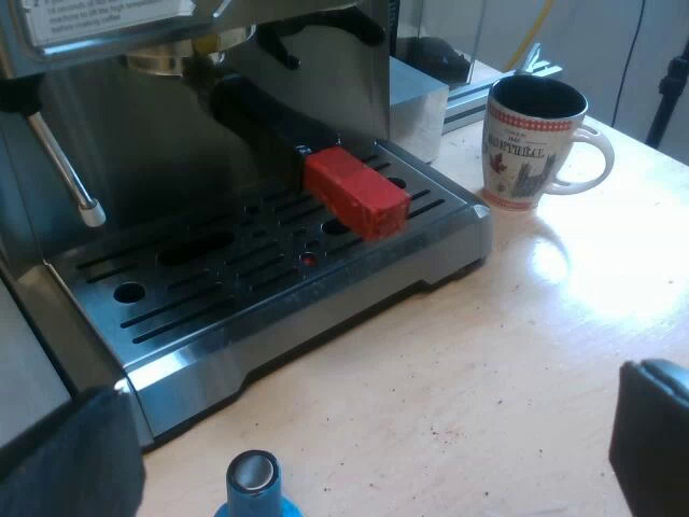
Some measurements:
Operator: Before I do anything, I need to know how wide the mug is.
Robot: 103mm
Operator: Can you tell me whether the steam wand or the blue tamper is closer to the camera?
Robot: the blue tamper
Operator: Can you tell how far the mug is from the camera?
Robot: 545mm
